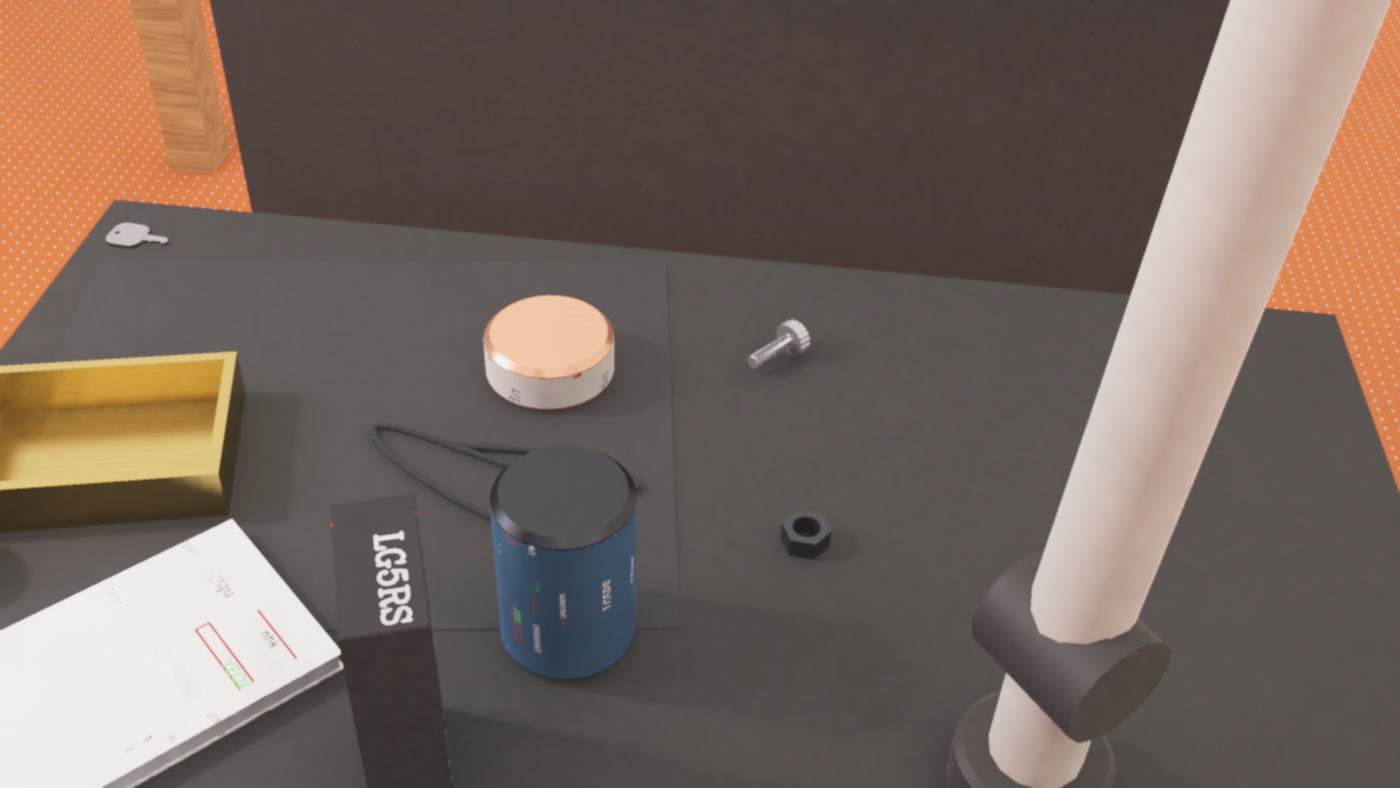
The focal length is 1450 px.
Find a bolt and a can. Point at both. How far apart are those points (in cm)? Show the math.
Bolt: at (785, 342), depth: about 98.1 cm
Can: at (549, 352), depth: about 93.2 cm
Offset across the image: about 15.5 cm
Depth offset = 98.1 - 93.2 = 4.9 cm
Distance = sqrt(offset across the image^2 + depth offset^2) = sqrt(15.5^2 + 4.9^2) = 16.3 cm
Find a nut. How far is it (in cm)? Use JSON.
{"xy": [805, 525], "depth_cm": 86.4}
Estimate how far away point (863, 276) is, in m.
1.067
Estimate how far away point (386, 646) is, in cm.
60.3
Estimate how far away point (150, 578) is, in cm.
80.5
